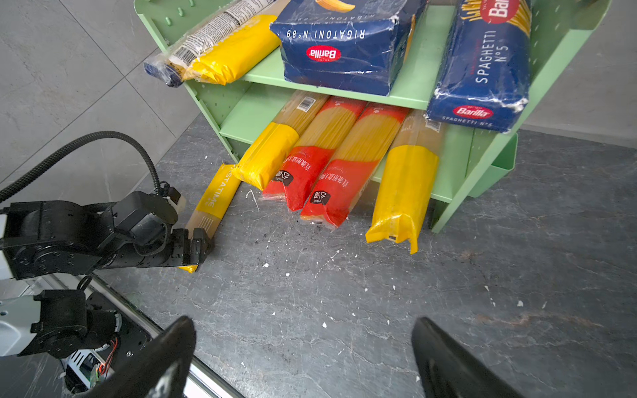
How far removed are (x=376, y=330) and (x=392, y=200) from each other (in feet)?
0.725

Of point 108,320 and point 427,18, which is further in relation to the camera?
point 108,320

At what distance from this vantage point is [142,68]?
2.118ft

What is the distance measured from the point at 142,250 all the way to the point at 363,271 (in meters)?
0.376

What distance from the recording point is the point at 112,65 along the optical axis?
58.8cm

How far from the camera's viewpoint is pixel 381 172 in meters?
0.382

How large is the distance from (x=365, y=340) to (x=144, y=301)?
0.462 m

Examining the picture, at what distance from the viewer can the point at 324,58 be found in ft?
0.801

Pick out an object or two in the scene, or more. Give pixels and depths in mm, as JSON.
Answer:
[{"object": "light green shelves", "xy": [257, 110], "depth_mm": 516}]

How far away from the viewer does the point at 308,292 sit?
43.3 centimetres

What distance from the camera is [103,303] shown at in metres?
0.485

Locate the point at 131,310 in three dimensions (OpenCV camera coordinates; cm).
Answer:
(-37.4, 22.1, 47.6)

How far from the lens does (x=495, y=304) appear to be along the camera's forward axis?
0.374m

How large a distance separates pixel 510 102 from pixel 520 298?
0.354 meters

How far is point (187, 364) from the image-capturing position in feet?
0.285

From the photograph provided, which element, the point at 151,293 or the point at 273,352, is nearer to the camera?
the point at 273,352

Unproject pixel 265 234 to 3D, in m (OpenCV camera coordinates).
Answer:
(-0.093, 0.075, 0.506)

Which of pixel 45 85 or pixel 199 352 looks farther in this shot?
pixel 45 85
